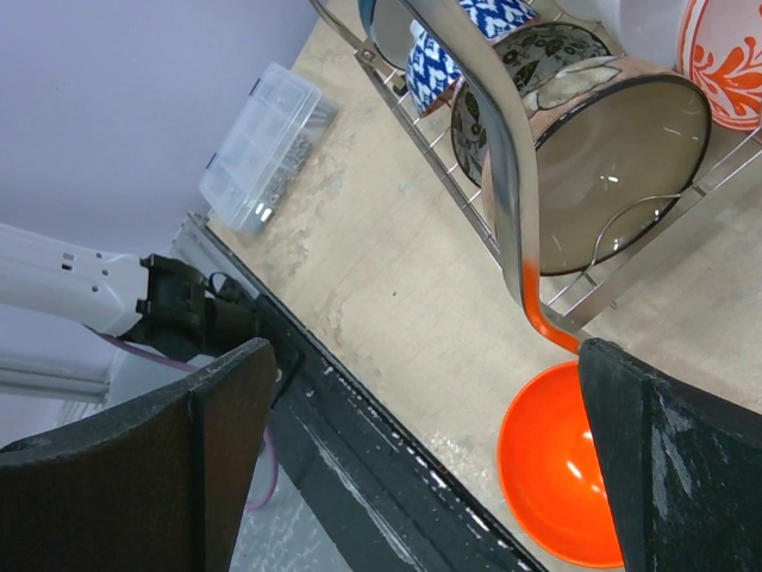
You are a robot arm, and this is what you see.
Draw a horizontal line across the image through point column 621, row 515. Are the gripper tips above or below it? In the image, the gripper tips are above point column 621, row 515.
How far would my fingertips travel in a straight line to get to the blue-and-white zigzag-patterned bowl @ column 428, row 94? That's about 27 cm.
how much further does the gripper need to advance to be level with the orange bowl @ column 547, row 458 The orange bowl @ column 547, row 458 is 4 cm ahead.
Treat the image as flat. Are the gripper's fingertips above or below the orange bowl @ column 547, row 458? In the image, the gripper's fingertips are above the orange bowl @ column 547, row 458.
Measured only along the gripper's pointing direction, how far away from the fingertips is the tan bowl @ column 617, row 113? Approx. 17 cm.
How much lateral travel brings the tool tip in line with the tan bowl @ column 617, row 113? Looks like 10 cm to the right.
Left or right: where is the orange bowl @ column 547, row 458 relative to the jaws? For the orange bowl @ column 547, row 458, it's right.
